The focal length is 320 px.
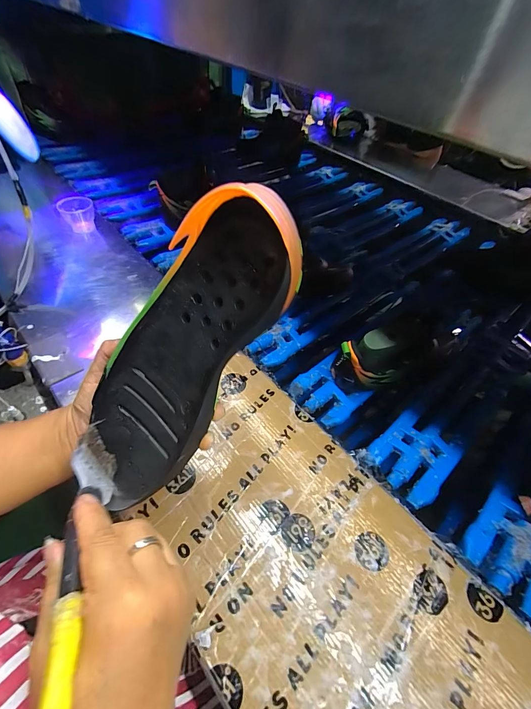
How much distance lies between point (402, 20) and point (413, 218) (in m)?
0.811

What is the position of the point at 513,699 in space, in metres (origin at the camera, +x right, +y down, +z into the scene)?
(0.202, 0.281, 0.256)

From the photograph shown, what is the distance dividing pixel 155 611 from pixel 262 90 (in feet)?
5.367

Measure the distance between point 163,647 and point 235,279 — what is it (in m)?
0.206

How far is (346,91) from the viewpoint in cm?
24.9

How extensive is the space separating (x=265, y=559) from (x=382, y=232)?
82.3 centimetres

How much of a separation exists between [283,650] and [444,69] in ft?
1.456

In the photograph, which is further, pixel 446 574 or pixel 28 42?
pixel 28 42

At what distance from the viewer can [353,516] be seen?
33.7cm

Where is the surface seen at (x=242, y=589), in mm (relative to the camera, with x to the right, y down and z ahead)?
(-21, 216, 290)

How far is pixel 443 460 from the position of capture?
1.415 ft

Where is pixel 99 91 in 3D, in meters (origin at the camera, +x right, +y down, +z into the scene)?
(-0.548, -0.869, 1.049)

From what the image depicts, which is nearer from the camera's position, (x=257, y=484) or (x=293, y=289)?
(x=293, y=289)

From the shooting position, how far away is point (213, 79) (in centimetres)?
106.7

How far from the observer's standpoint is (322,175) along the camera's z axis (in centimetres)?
104.7

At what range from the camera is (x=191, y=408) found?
24.2 centimetres

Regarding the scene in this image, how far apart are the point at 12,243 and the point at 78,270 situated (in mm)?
379

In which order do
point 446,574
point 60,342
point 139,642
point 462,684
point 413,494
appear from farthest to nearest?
point 60,342
point 413,494
point 446,574
point 462,684
point 139,642

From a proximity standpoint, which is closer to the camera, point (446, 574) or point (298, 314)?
point (446, 574)

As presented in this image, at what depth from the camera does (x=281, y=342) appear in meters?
0.548

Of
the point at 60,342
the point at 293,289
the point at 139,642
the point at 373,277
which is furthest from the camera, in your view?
the point at 373,277

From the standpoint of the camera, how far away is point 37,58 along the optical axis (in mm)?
959

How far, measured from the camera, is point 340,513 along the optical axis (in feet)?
1.109
